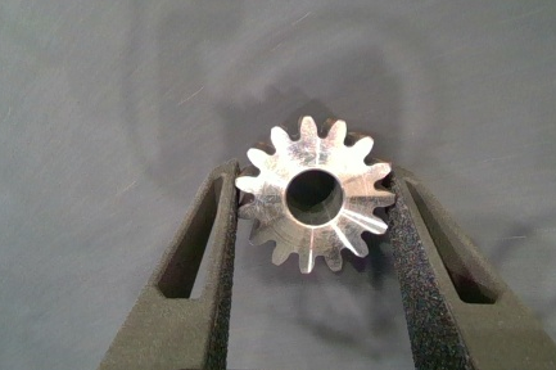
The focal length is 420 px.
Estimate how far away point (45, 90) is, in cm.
13.8
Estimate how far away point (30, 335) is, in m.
0.15
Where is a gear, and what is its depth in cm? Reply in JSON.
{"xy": [331, 213], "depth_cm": 11.7}
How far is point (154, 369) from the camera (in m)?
0.07
